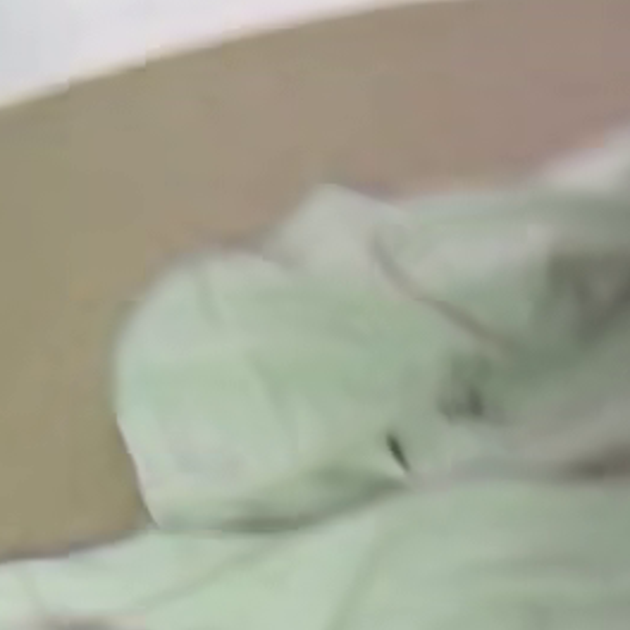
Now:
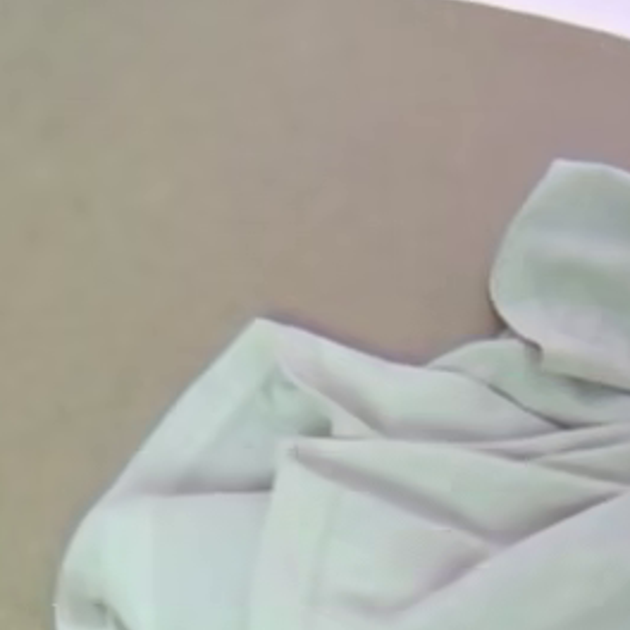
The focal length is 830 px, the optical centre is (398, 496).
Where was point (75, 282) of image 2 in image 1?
[53, 374]
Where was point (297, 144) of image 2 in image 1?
[212, 192]
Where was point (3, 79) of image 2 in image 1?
out of view
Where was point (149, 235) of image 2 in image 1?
[105, 312]
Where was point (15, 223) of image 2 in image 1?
out of view
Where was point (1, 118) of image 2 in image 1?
out of view
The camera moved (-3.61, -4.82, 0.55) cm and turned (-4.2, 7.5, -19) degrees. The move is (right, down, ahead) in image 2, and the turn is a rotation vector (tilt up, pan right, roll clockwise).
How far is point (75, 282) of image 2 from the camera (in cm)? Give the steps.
Same point in image 1: (53, 374)
Lens distortion: too large to triangulate
Estimated depth: about 32.6 cm
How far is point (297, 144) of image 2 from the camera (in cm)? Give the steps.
Same point in image 1: (212, 192)
Lens distortion: too large to triangulate
Estimated depth: about 37.5 cm
